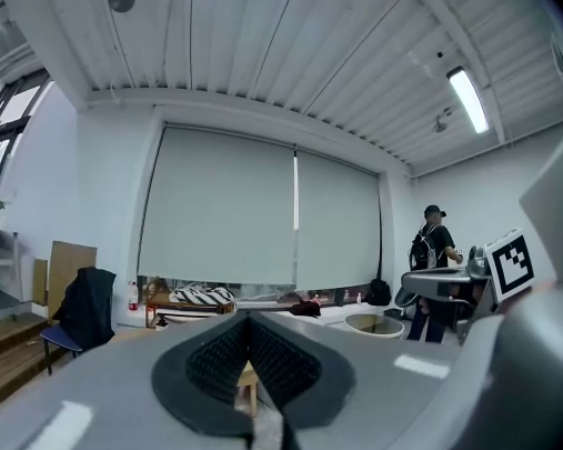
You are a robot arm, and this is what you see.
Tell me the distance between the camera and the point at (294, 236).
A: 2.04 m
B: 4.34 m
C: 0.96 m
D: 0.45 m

A

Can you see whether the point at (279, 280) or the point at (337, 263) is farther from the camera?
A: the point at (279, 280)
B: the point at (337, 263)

B

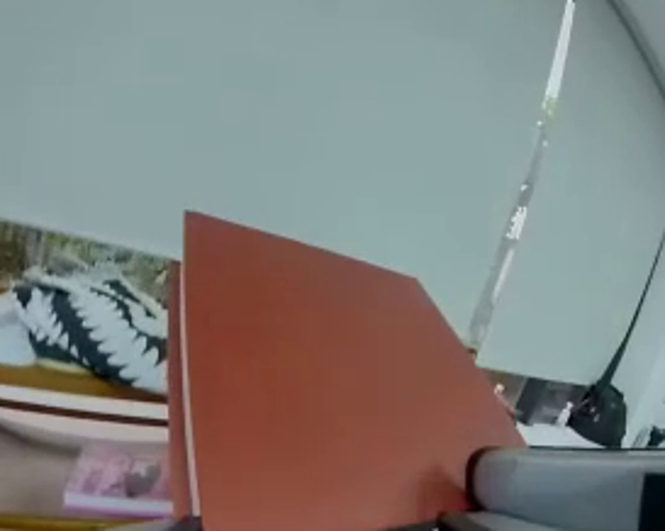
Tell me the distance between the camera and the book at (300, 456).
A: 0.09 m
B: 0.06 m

A

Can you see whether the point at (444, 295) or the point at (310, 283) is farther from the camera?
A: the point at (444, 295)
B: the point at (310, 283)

A

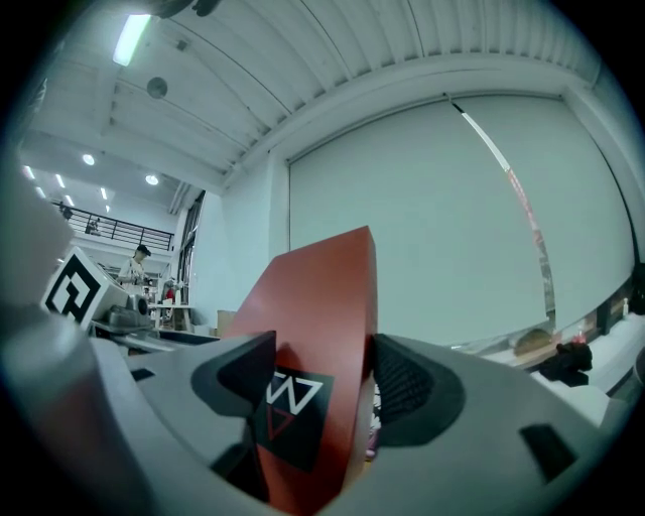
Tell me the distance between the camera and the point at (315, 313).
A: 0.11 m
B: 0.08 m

A

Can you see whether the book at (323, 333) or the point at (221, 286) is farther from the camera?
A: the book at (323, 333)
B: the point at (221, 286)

B

